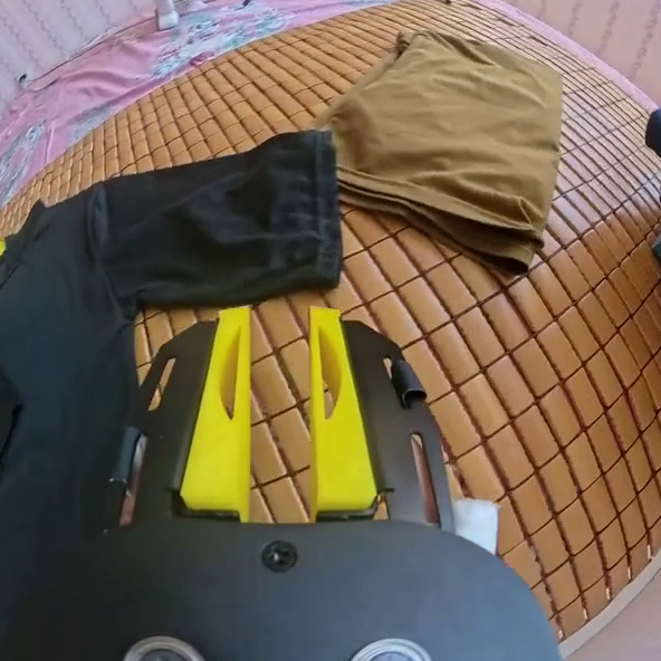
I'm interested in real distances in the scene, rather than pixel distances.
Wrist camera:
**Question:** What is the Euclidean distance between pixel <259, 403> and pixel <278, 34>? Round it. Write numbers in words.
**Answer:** Twenty-three inches

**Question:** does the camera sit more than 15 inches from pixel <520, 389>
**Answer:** No

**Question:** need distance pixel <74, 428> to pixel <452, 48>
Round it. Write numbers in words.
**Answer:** Twenty-three inches

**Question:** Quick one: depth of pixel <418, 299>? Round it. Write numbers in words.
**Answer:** Eight inches

